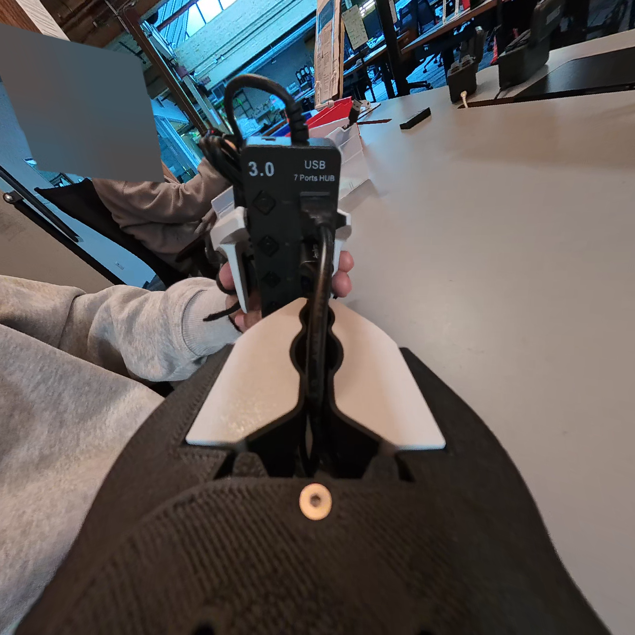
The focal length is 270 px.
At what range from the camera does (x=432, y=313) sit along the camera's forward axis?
0.220 meters

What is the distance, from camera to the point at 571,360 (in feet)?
0.494

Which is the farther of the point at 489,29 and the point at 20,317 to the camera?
the point at 489,29

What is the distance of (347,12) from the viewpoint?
2.836 m

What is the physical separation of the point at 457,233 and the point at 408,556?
29.2cm

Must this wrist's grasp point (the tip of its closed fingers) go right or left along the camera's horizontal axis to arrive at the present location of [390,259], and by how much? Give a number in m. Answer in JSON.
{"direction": "right", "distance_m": 0.083}

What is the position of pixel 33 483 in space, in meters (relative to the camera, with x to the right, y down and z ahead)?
(-0.200, 0.117, 0.188)

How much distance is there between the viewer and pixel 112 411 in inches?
10.61

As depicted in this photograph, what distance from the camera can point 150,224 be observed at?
96.2 centimetres

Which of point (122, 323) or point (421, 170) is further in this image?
point (421, 170)

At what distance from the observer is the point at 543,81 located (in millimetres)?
418

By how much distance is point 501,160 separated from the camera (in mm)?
326

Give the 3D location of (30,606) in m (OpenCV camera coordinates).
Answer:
(-0.164, 0.165, 0.152)

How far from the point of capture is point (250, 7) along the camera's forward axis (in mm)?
4923

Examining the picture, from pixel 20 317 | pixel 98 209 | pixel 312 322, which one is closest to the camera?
pixel 312 322

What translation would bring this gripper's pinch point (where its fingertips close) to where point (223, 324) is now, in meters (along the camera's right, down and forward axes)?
(-0.101, 0.015, 0.139)

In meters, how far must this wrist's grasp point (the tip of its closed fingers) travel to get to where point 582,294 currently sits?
0.173

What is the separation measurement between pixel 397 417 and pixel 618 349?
15.8 centimetres

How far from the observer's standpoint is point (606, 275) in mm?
172

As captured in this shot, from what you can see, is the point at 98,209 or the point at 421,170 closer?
the point at 421,170

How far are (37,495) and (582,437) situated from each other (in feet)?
1.084

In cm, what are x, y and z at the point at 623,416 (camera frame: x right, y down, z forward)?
(14.4, 4.6, 12.5)

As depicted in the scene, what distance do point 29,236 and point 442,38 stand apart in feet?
15.203

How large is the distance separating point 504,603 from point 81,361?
35.6 centimetres

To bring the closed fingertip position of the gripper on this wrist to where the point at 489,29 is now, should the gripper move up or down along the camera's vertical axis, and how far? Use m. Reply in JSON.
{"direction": "up", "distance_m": 1.857}

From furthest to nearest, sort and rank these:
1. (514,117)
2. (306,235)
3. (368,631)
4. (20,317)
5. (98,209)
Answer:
(98,209)
(514,117)
(20,317)
(306,235)
(368,631)

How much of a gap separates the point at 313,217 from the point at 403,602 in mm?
124
